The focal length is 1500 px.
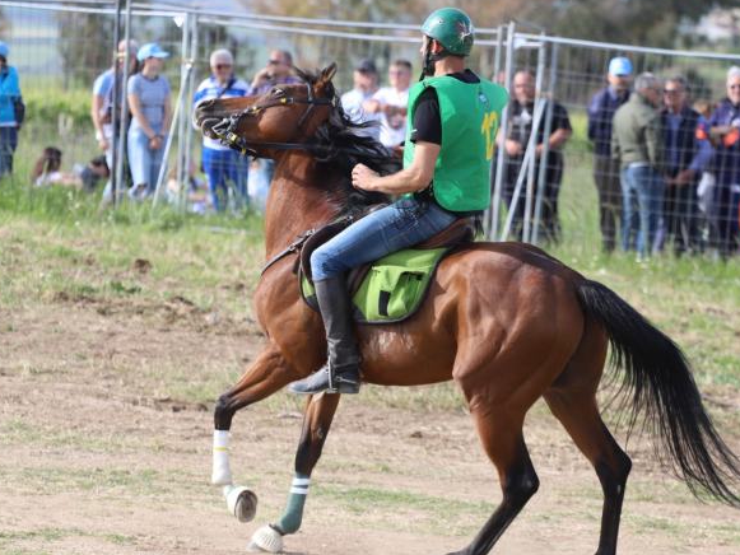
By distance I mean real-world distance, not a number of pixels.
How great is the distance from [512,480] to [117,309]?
6.70m

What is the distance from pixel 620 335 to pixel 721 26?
73.1 m

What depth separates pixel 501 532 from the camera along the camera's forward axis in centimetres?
770

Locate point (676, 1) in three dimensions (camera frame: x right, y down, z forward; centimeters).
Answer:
(1358, -1220, 6629)

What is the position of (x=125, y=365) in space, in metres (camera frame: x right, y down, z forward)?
(-1.98, 0.72, 12.16)

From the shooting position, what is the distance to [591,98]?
1714 centimetres

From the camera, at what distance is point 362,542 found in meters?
8.23

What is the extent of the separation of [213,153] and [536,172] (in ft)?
11.9

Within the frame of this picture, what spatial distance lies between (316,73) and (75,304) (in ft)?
18.6

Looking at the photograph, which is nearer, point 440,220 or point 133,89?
point 440,220

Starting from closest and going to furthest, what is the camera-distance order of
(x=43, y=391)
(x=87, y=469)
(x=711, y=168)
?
(x=87, y=469) < (x=43, y=391) < (x=711, y=168)

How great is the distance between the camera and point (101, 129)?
56.5ft

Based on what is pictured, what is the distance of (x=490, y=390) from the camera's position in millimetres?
7481

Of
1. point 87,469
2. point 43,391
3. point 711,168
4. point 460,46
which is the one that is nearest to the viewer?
point 460,46

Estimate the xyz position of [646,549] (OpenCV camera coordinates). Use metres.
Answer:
(1.59, 1.56, 8.63)

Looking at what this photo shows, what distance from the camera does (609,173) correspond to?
16.3 meters

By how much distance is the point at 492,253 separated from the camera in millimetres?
7607

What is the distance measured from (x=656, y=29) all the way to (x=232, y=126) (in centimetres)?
5917

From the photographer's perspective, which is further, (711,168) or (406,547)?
(711,168)

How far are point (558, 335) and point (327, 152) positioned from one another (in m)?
1.80

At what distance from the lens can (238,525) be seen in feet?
27.7

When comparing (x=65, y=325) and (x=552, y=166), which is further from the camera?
(x=552, y=166)

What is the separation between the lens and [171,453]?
1003 cm
